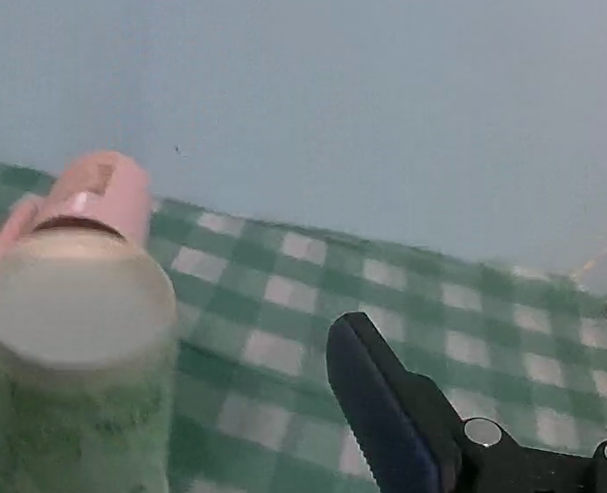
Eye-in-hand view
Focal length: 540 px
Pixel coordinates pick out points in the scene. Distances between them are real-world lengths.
point-to-point distance the point at x=557, y=77–the point at x=499, y=313	0.188 meters
estimated depth of the point at x=459, y=468	0.077 meters
the point at x=19, y=365 observed depth	0.124 meters
